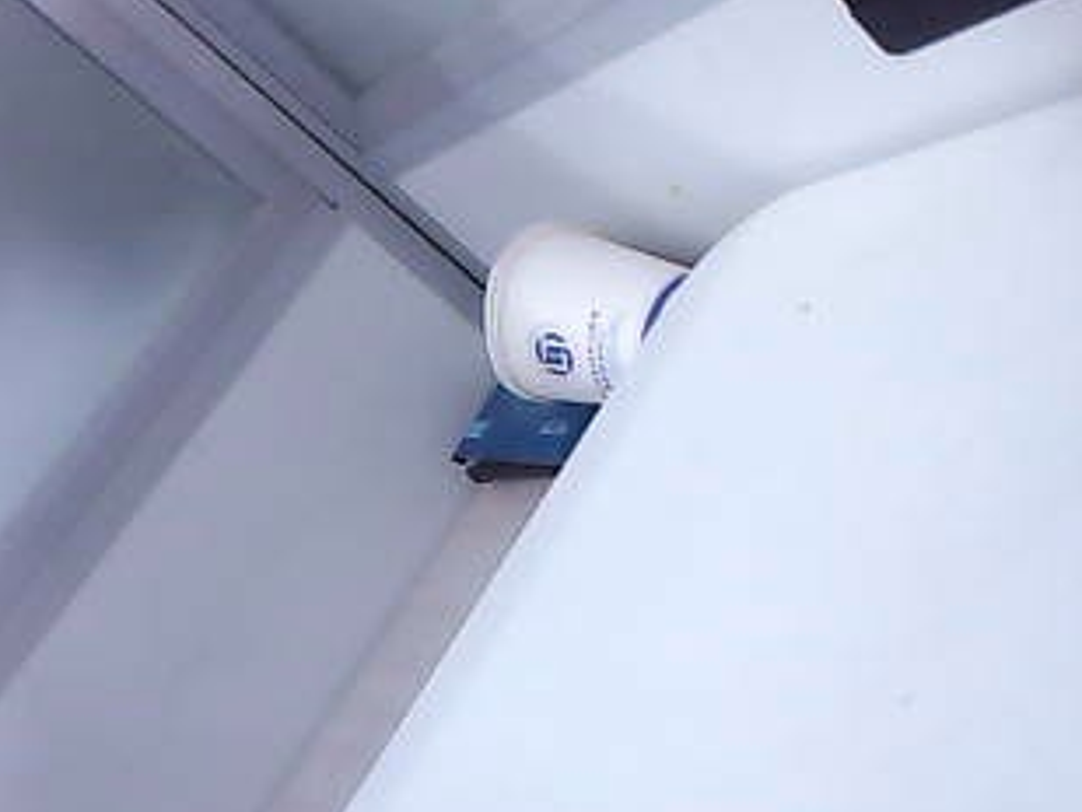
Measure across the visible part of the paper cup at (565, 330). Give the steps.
Physical span ~ 6.4 cm
Endpoints: (543, 395), (598, 240)
Apparent span = sqrt((598 - 543)**2 + (395 - 240)**2) = 164 px
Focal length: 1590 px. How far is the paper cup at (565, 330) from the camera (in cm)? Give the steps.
Distance from the camera = focal length * physical span / apparent span = 1590 * 6.4 / 164 = 62.0 cm
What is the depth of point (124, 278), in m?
0.69
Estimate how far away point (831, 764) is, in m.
0.35
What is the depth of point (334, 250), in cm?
72.5
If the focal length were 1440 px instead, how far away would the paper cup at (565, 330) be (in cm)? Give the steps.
Distance from the camera = focal length * physical span / apparent span = 1440 * 6.4 / 164 = 56.2 cm
